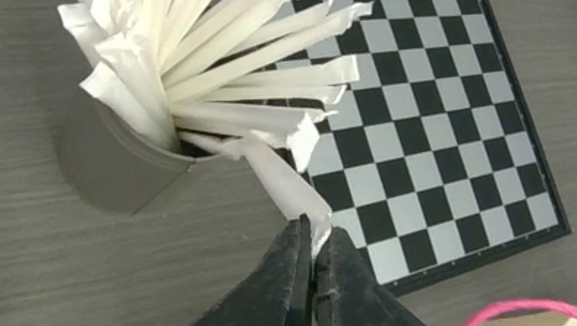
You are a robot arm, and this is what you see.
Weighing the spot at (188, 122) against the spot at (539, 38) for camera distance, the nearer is the spot at (188, 122).
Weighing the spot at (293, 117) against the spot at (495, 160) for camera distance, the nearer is the spot at (293, 117).
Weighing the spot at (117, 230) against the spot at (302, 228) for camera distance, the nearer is the spot at (302, 228).
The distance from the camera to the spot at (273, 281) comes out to 10.5 cm.
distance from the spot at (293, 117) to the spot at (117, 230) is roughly 22.2 cm
